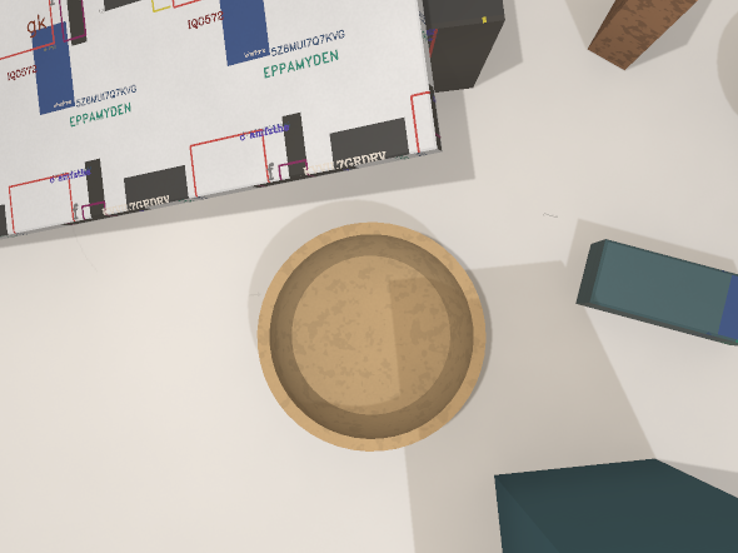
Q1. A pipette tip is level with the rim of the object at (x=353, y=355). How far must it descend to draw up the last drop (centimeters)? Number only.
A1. 2

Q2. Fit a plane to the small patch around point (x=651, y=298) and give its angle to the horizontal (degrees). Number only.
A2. 0

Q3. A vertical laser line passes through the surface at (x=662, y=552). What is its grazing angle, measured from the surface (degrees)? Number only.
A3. 0

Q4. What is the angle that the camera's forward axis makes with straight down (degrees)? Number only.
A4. 3

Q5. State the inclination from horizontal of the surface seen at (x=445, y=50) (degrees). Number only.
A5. 90

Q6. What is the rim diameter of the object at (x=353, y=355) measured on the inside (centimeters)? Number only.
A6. 6

